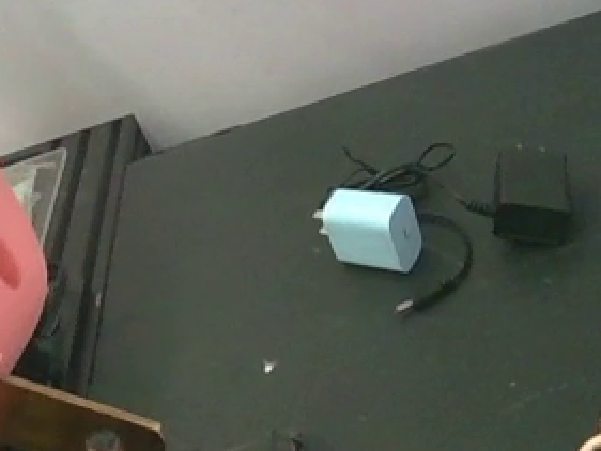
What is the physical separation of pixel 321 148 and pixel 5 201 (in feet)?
1.71

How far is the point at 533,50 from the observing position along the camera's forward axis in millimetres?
610

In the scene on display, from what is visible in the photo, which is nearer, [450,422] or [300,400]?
[450,422]

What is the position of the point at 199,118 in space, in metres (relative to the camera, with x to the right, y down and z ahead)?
(-0.090, -0.095, 0.738)

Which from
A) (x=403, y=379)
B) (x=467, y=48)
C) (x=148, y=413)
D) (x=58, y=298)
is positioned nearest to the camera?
(x=403, y=379)

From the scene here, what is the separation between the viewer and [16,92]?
28.07 inches

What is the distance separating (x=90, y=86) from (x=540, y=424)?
480 millimetres

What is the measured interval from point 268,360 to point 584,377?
0.16 m

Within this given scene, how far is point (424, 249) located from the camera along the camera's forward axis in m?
0.49

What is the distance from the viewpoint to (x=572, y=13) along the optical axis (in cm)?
70.1

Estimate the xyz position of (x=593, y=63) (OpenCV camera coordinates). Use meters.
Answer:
(0.191, -0.108, 0.577)

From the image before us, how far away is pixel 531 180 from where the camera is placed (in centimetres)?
46.5

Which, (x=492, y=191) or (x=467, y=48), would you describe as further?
(x=467, y=48)

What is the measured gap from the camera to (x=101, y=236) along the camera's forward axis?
60.2 cm

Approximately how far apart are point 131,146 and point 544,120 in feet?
1.08

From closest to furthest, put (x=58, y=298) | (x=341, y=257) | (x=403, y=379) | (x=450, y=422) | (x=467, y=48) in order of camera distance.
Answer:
1. (x=450, y=422)
2. (x=403, y=379)
3. (x=341, y=257)
4. (x=58, y=298)
5. (x=467, y=48)

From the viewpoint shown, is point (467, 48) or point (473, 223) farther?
point (467, 48)

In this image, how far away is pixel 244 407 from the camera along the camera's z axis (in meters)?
0.44

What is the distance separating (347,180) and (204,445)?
19.1 cm

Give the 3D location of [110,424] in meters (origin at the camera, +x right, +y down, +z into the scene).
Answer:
(-0.020, 0.021, 0.088)

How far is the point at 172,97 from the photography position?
2.373 feet

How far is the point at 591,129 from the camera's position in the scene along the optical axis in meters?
0.53

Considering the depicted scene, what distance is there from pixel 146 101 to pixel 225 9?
111mm
